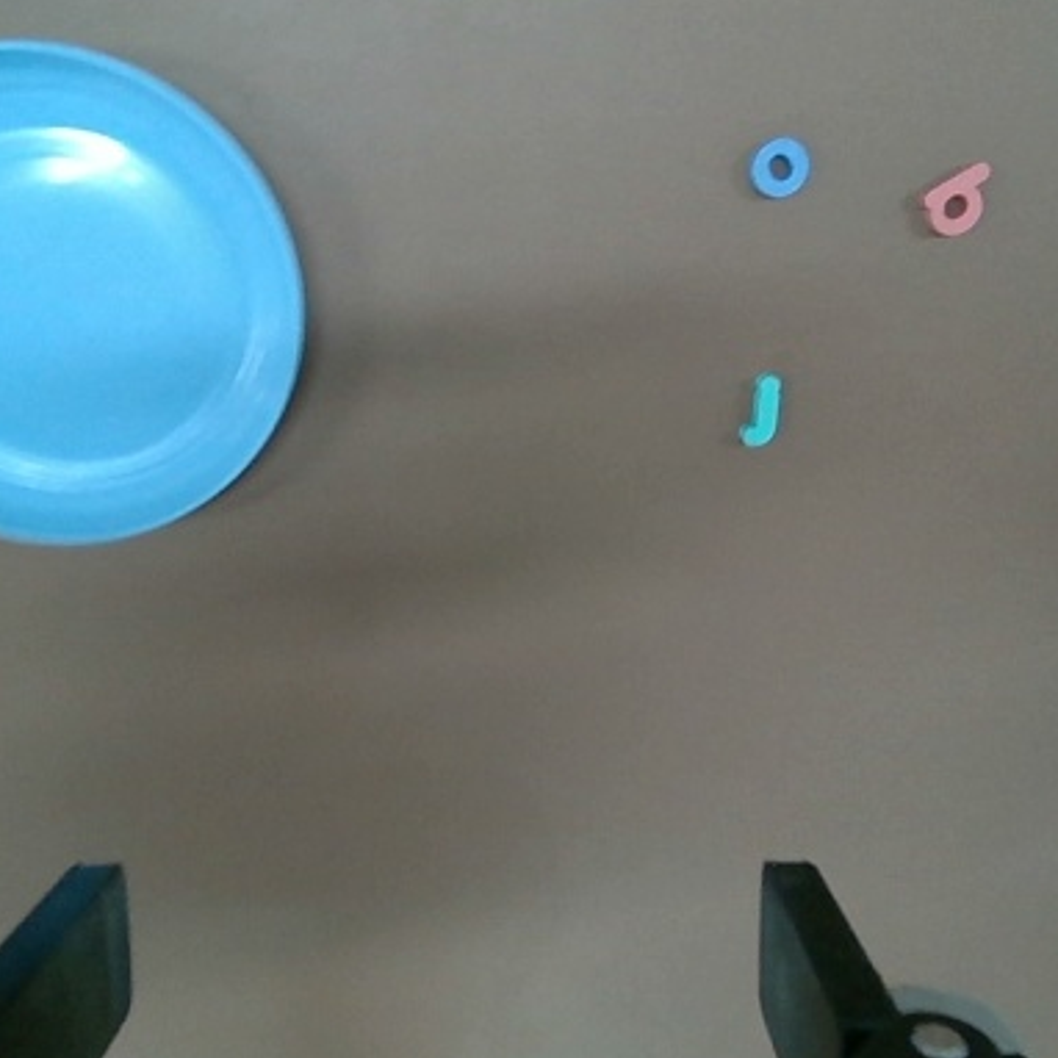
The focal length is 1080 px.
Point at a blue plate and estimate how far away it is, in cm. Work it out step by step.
Pixel: (37, 292)
Opposite edges: (37, 42), (37, 541)
Apparent size = 541 - 42 = 499 px
Actual size ≈ 19.6 cm
Depth = focal length · actual size / apparent size = 1080 · 19.6 / 499 = 42.4 cm
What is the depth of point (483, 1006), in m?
0.576
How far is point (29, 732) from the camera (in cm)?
49.6
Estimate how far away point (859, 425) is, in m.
0.509
